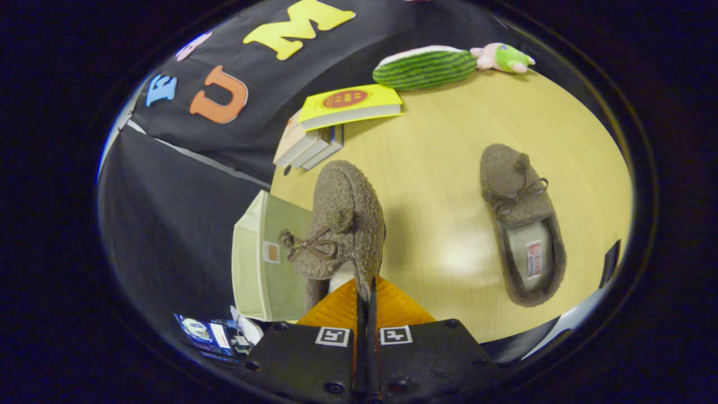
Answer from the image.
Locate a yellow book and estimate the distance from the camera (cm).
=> 350,104, 40.6 cm
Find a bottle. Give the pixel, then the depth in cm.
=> No bottle visible.
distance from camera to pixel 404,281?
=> Approximately 27.5 cm.
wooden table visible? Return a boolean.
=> True
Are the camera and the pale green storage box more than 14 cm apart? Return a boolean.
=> True
